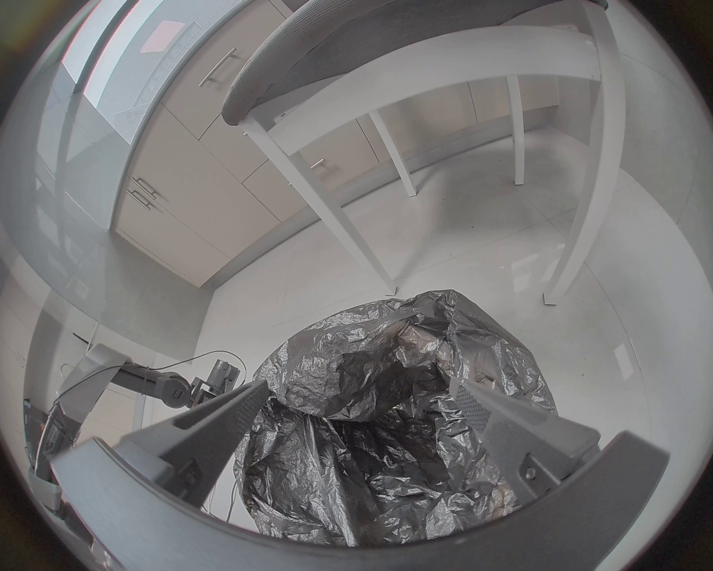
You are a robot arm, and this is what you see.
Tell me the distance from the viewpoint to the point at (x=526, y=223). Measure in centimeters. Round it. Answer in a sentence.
The z-distance from the camera to the point at (x=526, y=223) is 35 cm.

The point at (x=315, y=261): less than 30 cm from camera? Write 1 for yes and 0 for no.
0

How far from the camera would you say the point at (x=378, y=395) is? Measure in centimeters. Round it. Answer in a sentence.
In camera coordinates, the point at (x=378, y=395) has a depth of 16 cm.

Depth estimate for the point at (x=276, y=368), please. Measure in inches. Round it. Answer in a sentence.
The point at (x=276, y=368) is at a depth of 6 in.

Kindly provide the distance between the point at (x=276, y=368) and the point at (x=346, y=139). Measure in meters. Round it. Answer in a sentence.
Measured in 3D, the distance from the point at (x=276, y=368) to the point at (x=346, y=139) is 0.65 m.

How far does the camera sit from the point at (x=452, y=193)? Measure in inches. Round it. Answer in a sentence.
The distance from the camera to the point at (x=452, y=193) is 20 in.

